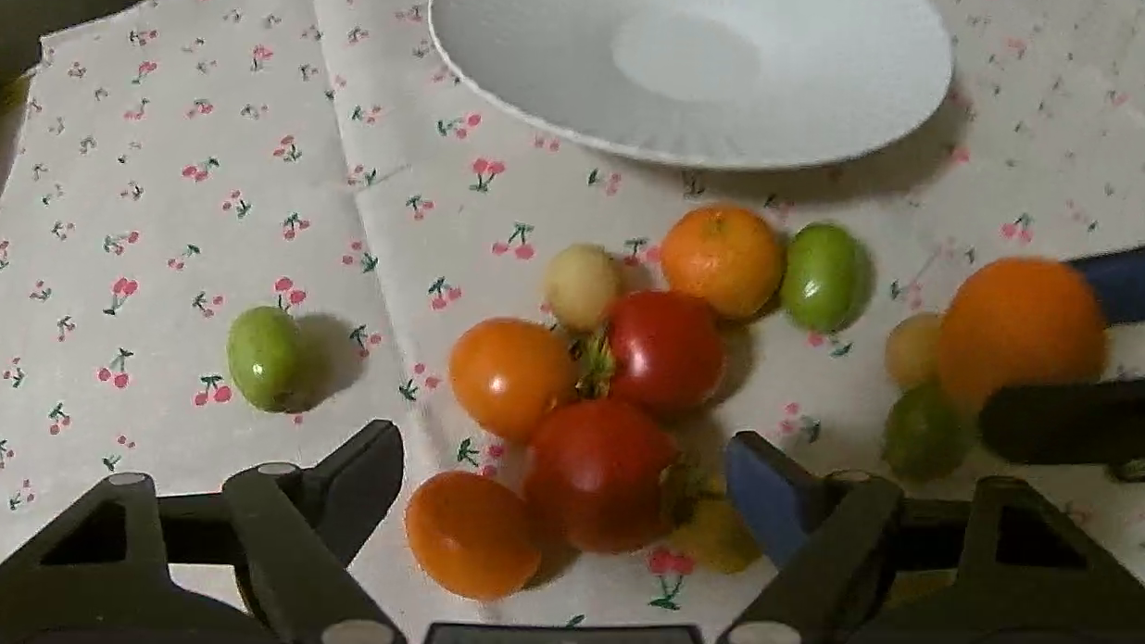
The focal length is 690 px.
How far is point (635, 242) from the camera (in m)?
0.235
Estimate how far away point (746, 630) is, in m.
0.060
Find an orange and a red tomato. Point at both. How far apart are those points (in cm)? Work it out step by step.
Orange: at (724, 258), depth ≈ 19.7 cm
Red tomato: at (596, 462), depth ≈ 15.6 cm
Offset in the image plane ≈ 6.3 cm
Depth offset = 19.7 - 15.6 = 4.1 cm
Straight-line distance = sqrt(offset in the image plane^2 + depth offset^2) = sqrt(6.3^2 + 4.1^2) = 7.5 cm
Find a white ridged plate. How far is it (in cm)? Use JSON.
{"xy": [694, 28], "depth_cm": 29.7}
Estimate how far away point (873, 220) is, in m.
0.236
